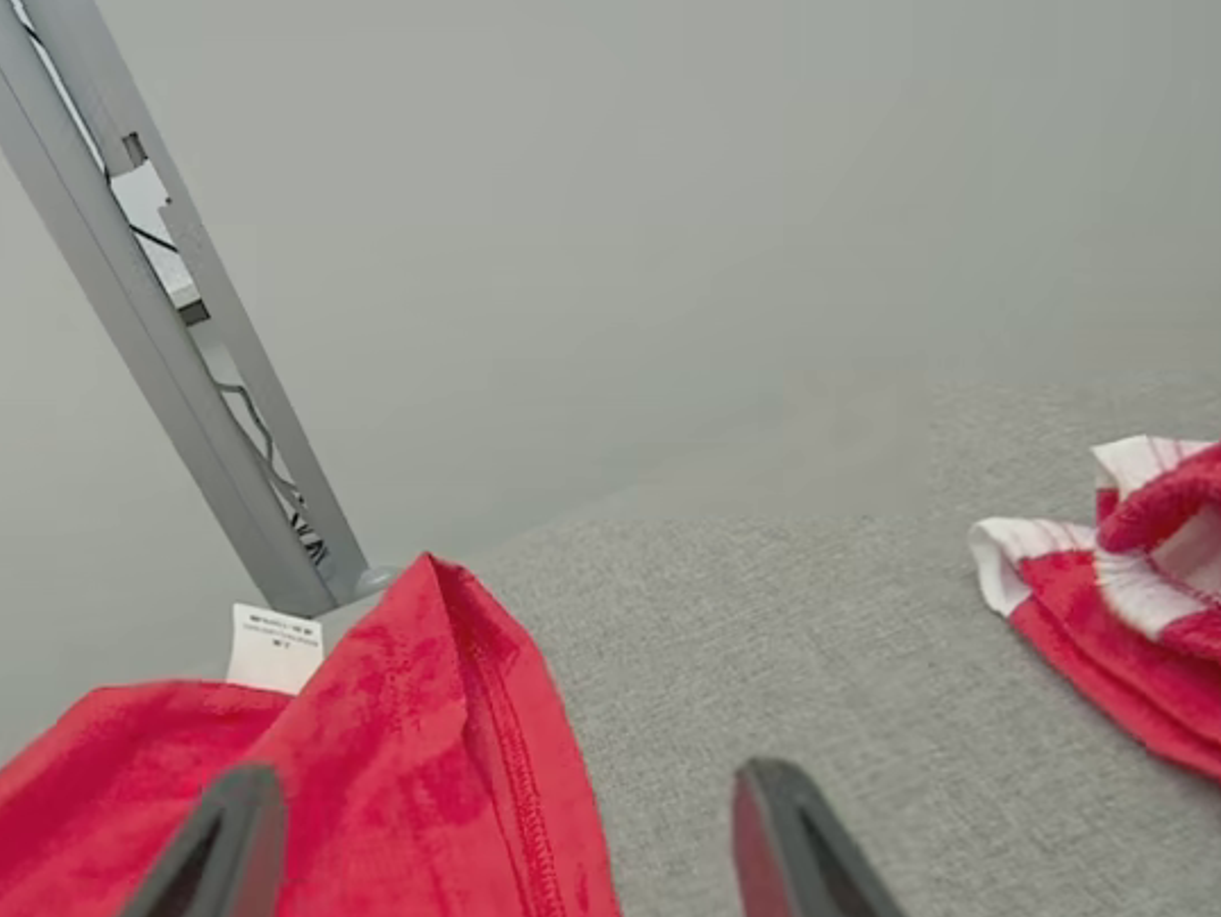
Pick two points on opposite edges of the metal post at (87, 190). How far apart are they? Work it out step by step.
True size ≈ 7.1 cm
Endpoints: (41, 216), (169, 147)
Apparent size = √((169 - 41)² + (216 - 147)²) = 145 px
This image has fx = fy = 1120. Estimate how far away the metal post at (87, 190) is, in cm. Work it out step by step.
Distance from the camera = focal length · true size / apparent size = 1120 · 7.1 / 145 = 54.8 cm
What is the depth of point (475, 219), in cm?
56.7
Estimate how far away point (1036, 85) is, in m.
0.561
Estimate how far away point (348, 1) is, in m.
0.512
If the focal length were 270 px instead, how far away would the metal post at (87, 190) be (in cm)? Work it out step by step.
Distance from the camera = focal length · true size / apparent size = 270 · 7.1 / 145 = 13.2 cm
